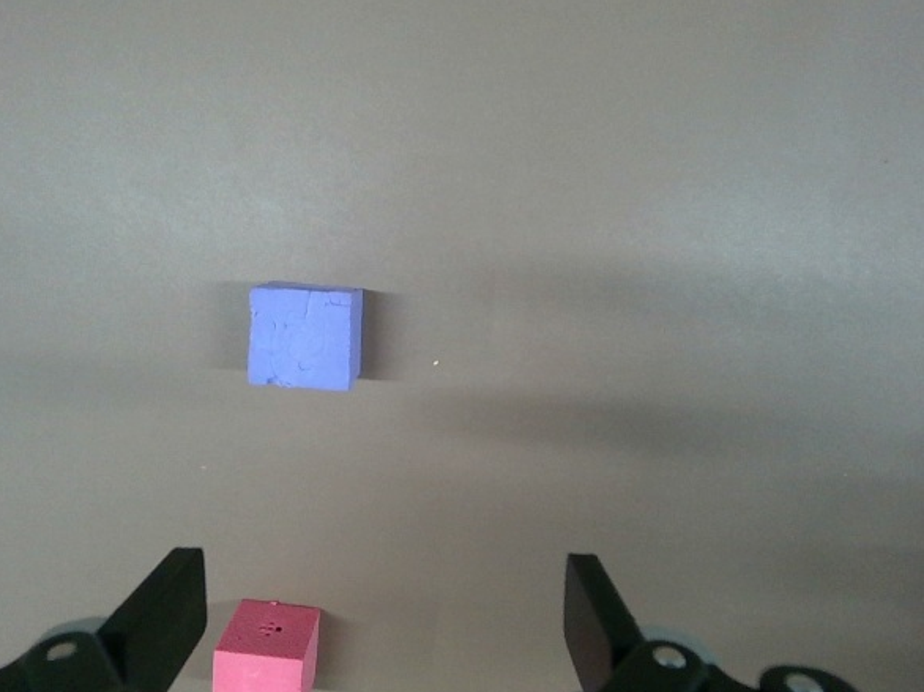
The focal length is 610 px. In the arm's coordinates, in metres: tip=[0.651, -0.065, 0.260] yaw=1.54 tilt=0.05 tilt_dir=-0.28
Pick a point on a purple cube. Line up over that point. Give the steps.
Purple cube: pixel (306, 339)
Going straight down, the gripper lands at: (414, 395)
Gap right in the image ≈ -0.060 m
Gap up in the image ≈ 0.046 m
Image right, in the arm's axes = (cos(yaw), sin(yaw)) = (cos(1.54), sin(1.54)) = (0.031, 1.000)
Image up, in the arm's axes = (-sin(yaw), cos(yaw)) = (-1.000, 0.031)
Move = gap right × image right + gap up × image up = -0.060 × (0.031, 1.000) + 0.046 × (-1.000, 0.031) = (-0.048, -0.059) m
Goal = tip + move = (0.651, -0.065) + (-0.048, -0.059) = (0.603, -0.124) m
Distance to move = √((-0.048)² + (-0.059)²) = 0.076 m
Lined up before moving (within 0.02 m)? 0.076 ≥ 0.02, so no
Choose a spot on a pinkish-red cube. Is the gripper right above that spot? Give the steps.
Pinkish-red cube: pixel (268, 662)
Going straight down, the gripper lands at: (414, 395)
Gap right in the image ≈ -0.098 m
Gap up in the image ≈ -0.167 m
Image right, in the arm's axes = (cos(yaw), sin(yaw)) = (cos(1.54), sin(1.54)) = (0.031, 1.000)
Image up, in the arm's axes = (-sin(yaw), cos(yaw)) = (-1.000, 0.031)
Move = gap right × image right + gap up × image up = -0.098 × (0.031, 1.000) + (-0.167) × (-1.000, 0.031) = (0.164, -0.103) m
Goal = tip + move = (0.651, -0.065) + (0.164, -0.103) = (0.815, -0.168) m
Distance to move = √(0.164² + (-0.103)²) = 0.194 m
Lined up (within 0.02 m)? 0.194 ≥ 0.02, so no
